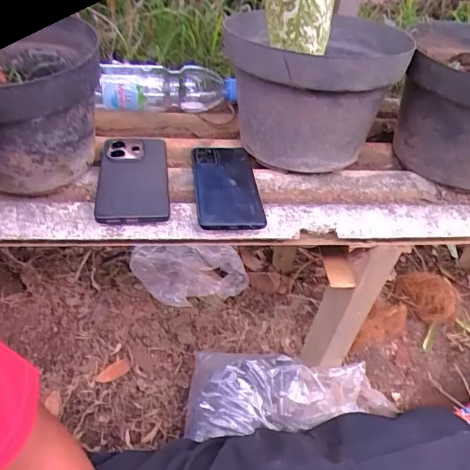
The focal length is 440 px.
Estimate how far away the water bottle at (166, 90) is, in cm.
70.3
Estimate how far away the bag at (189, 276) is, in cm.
98.7
